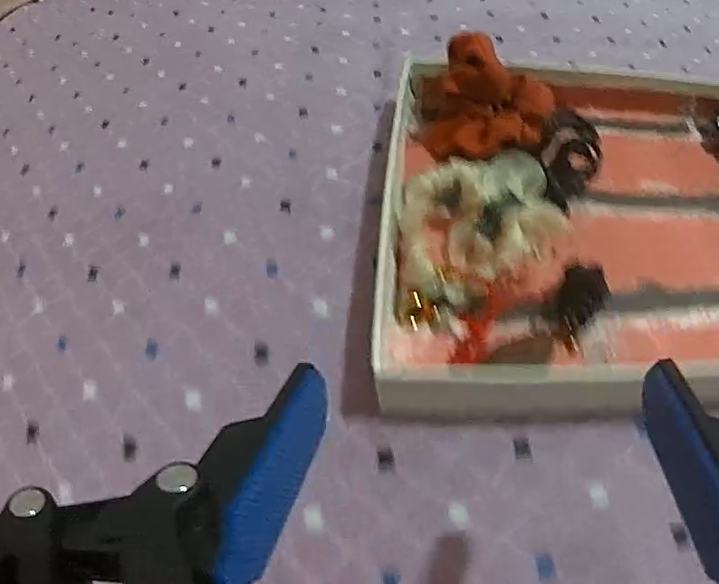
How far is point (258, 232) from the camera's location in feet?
0.975

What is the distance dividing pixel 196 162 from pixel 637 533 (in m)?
0.317

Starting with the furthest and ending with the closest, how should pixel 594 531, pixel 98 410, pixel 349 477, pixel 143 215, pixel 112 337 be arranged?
pixel 143 215
pixel 112 337
pixel 98 410
pixel 349 477
pixel 594 531

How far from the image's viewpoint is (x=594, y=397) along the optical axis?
0.197 m

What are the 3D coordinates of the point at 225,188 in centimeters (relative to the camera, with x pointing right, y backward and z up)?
(-8.2, -32.5, 5.9)

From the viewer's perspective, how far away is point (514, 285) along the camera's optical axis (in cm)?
25.4

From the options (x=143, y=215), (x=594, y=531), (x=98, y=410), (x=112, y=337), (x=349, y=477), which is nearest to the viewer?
(x=594, y=531)

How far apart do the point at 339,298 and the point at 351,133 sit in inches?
5.41

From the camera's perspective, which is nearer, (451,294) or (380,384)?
(380,384)

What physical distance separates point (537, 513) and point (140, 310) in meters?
0.202

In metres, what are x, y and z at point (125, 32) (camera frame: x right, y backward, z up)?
(-0.259, -0.503, 0.255)

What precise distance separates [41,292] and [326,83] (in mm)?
252

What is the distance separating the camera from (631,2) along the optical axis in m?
0.487

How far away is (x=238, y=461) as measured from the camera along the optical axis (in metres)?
0.089

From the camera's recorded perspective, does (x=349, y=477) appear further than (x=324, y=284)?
No

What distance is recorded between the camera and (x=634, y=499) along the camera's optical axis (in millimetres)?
183

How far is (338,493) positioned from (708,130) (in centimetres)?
34.2

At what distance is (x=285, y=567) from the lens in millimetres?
181

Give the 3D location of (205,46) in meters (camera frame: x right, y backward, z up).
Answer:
(-0.150, -0.461, 0.214)

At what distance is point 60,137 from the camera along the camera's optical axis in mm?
379

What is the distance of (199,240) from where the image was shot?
0.971ft

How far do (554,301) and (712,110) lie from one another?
23.3 centimetres

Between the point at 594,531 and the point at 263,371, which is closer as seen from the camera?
the point at 594,531
